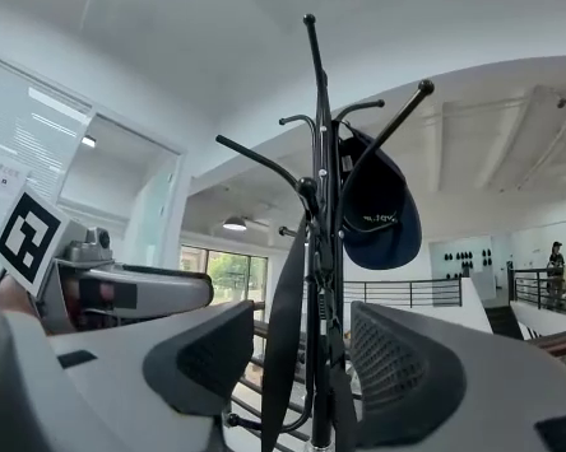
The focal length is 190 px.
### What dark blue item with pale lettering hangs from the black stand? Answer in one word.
Cap

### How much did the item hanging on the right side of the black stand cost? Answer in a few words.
Can't tell from the photo.

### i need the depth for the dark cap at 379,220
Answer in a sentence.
The dark cap at 379,220 is at a depth of 33 cm.

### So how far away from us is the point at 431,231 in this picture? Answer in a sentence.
The camera's distance to the point at 431,231 comes out to 450 cm.

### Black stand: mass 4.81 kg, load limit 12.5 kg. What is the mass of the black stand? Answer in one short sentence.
The black stand has a mass of 4.81 kg.

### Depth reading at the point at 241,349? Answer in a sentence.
From the lens, the point at 241,349 is about 8 cm away.

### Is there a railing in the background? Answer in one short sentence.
Yes, there is a railing in the background.

